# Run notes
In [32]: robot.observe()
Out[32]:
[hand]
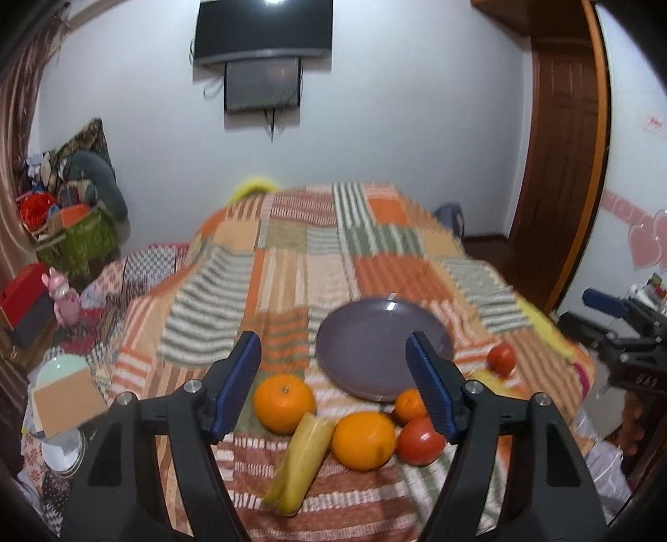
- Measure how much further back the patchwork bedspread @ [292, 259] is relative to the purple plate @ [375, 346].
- Approximately 189 millimeters
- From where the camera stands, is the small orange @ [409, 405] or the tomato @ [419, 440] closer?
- The tomato
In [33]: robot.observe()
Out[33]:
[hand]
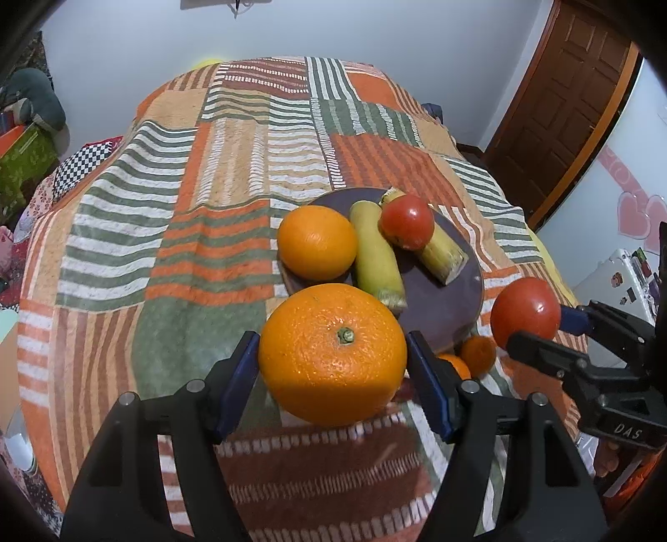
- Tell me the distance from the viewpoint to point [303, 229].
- Approximately 185 millimeters
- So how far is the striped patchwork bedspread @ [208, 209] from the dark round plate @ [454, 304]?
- Approximately 262 millimeters
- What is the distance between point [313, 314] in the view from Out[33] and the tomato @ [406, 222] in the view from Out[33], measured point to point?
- Approximately 128 millimeters
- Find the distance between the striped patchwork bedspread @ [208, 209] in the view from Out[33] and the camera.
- Approximately 242 millimeters
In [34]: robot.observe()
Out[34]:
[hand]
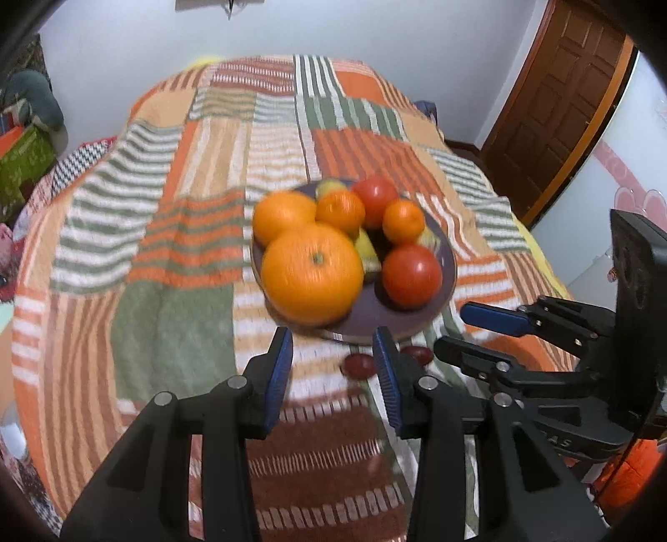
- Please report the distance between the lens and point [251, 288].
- Approximately 198 millimeters
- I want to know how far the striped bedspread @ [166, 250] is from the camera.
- Approximately 201 millimeters
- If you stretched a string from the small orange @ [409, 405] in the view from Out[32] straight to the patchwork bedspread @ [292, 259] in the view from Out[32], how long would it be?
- Approximately 385 millimeters
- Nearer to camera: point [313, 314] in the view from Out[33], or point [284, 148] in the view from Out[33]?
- Point [313, 314] in the view from Out[33]
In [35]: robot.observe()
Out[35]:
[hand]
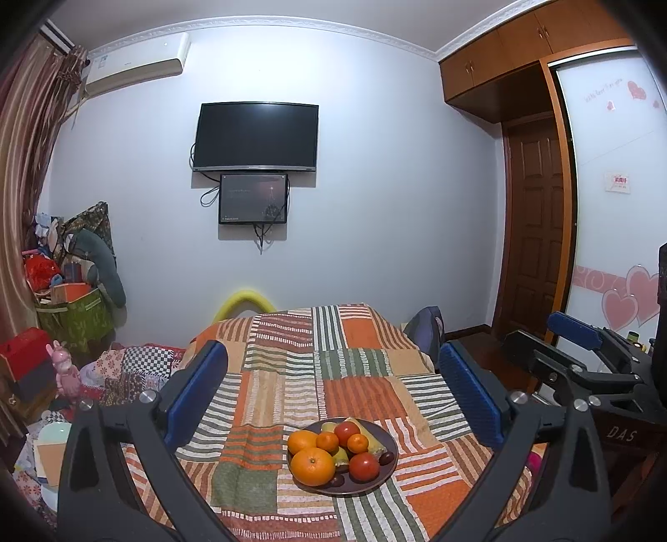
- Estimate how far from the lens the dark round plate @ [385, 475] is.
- Approximately 304 millimeters
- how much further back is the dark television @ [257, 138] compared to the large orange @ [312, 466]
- Approximately 993 millimeters
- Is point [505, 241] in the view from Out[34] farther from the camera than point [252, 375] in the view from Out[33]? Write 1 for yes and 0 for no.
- 1
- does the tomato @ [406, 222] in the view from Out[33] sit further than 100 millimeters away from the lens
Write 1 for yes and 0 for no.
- 1
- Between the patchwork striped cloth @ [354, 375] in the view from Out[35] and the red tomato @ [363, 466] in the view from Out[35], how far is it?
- Approximately 336 millimeters
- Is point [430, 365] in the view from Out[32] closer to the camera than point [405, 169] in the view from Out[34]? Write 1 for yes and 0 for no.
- 1
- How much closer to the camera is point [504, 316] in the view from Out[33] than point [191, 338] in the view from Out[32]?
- 216 millimeters
